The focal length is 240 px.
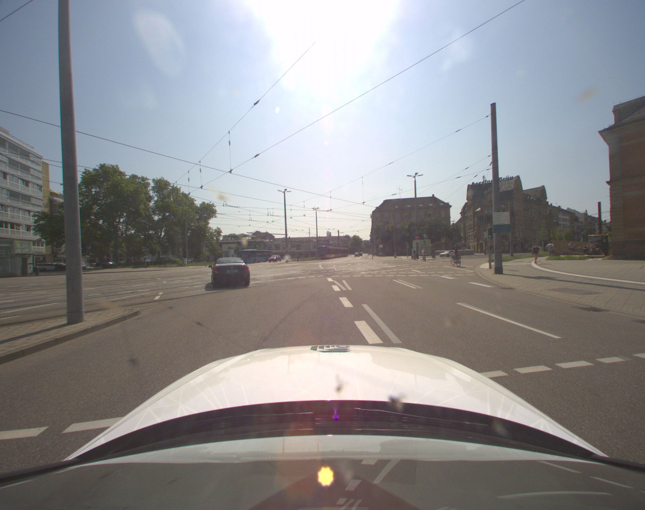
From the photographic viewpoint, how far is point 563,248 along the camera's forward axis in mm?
31288

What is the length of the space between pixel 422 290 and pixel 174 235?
57091 mm

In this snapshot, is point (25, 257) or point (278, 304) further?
point (25, 257)

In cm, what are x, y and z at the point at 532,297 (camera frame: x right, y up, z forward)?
(680, -144, 798)

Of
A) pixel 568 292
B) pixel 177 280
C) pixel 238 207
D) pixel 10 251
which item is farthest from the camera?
pixel 10 251

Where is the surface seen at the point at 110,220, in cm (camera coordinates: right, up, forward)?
(-4381, 661, 4880)

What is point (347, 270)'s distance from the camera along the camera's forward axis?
19859mm

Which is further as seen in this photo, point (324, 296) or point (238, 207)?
point (238, 207)

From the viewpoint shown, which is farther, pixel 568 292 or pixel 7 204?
pixel 7 204

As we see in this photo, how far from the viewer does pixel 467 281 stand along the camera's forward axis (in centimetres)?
1201

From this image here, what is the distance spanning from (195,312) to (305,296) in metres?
3.51

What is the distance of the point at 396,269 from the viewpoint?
2000cm

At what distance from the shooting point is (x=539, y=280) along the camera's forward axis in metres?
11.2

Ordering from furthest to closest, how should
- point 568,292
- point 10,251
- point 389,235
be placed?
point 389,235
point 10,251
point 568,292

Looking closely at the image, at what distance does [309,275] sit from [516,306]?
11807 mm

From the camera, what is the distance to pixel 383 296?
8.47 m

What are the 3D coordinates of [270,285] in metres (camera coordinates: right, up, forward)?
(-2.76, -1.51, 11.75)

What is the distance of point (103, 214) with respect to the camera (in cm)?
4371

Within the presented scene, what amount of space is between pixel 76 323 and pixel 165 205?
182 ft

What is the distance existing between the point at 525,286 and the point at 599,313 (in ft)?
14.3

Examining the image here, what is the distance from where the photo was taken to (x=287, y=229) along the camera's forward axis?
46951mm

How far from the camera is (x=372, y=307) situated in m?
6.89

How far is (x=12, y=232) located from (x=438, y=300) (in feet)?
218
